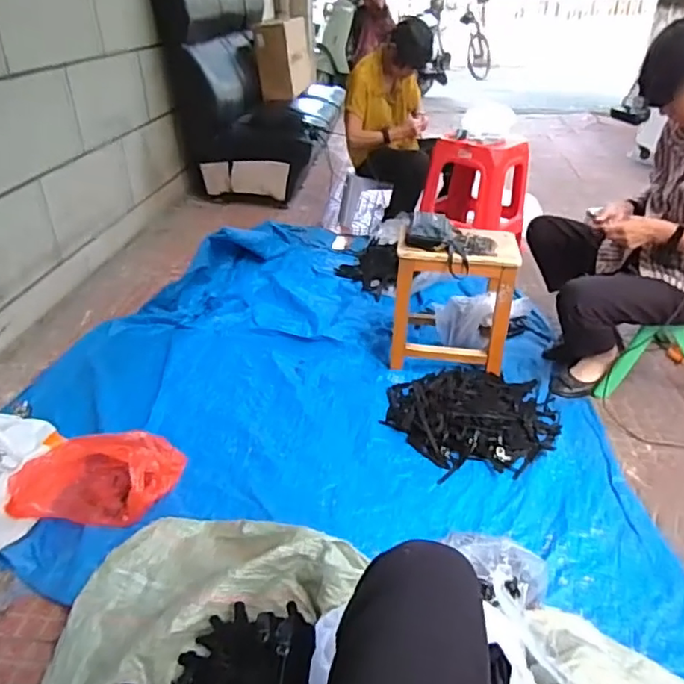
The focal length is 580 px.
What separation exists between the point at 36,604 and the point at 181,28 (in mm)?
2190

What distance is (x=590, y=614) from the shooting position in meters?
1.01

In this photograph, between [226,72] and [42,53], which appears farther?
[226,72]

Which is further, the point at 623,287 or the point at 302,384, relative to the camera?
the point at 302,384

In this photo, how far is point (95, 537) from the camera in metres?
1.13

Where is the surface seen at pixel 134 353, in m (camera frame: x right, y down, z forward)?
(-0.604, 0.034, 1.681)

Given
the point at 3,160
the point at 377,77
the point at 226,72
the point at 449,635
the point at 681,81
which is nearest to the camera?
the point at 449,635

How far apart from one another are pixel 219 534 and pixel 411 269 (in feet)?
2.64

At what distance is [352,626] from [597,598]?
69.2 cm

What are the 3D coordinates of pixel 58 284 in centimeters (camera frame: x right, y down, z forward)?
(-88.9, -17.9, 180.9)

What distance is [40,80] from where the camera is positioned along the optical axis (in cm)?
174.2

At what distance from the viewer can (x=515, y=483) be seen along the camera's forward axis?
129.6cm

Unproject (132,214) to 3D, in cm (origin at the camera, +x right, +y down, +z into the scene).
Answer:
(-82.3, -50.0, 226.6)

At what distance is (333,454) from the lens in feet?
4.48

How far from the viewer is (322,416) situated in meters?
1.47

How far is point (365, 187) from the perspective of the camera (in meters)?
2.53

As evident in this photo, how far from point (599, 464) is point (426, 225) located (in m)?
0.72

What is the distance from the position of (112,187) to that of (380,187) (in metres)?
1.09

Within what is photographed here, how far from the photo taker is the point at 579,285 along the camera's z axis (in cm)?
131.0

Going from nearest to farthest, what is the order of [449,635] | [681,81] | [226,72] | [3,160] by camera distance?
[449,635], [681,81], [3,160], [226,72]

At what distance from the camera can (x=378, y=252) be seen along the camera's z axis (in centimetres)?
232.9

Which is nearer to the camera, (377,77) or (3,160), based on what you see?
(3,160)

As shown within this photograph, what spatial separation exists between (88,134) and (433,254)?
1314mm
